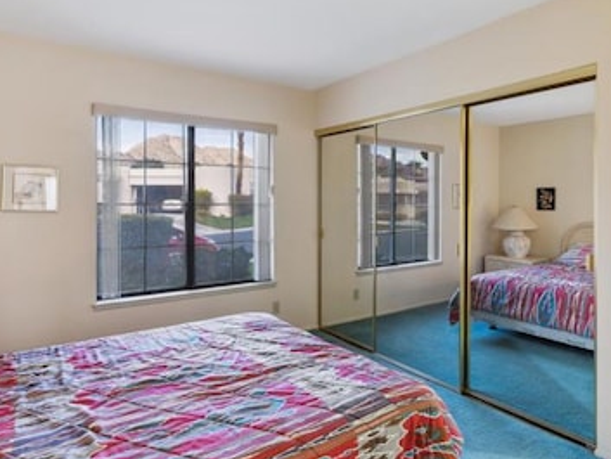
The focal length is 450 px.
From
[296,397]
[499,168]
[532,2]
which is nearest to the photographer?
[296,397]

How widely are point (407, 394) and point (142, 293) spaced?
2632mm

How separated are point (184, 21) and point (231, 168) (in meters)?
1.61

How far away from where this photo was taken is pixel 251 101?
13.8 feet

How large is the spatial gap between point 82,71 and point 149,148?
0.75 metres

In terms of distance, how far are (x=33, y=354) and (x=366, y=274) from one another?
2.68m

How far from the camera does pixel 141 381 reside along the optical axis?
83.9 inches

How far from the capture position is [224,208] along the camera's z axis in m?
4.24

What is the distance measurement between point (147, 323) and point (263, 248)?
1243mm

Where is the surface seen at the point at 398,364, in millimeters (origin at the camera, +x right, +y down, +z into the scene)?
(806, 1128, 3859)

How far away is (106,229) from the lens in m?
3.67

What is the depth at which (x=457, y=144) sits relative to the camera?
3.13m

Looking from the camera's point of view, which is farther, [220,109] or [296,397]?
[220,109]

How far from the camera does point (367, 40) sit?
10.3ft

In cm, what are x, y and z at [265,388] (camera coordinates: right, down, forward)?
(-16, 68, 201)

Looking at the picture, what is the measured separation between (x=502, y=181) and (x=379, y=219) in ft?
4.36

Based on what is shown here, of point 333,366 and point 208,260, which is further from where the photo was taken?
point 208,260

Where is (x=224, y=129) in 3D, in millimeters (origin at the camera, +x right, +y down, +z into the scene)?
(-737, -938, 4111)

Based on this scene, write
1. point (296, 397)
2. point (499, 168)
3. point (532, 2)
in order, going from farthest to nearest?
point (499, 168), point (532, 2), point (296, 397)

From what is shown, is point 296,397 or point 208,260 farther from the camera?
point 208,260

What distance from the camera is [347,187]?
434 cm

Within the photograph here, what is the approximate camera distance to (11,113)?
3.21 metres

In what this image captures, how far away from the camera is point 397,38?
309 cm
